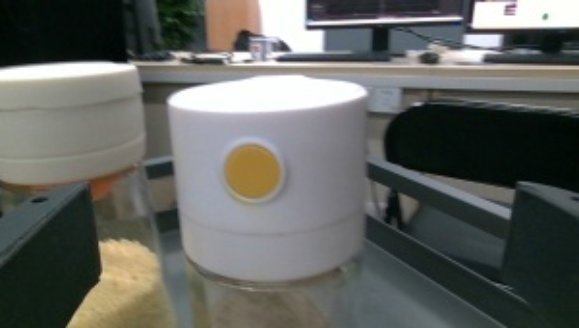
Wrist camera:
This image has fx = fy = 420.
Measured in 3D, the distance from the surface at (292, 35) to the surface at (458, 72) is 2.61 m.
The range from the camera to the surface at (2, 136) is 0.15 m.
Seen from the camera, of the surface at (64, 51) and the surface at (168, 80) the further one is the surface at (168, 80).
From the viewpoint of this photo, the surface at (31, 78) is 0.15 m away.
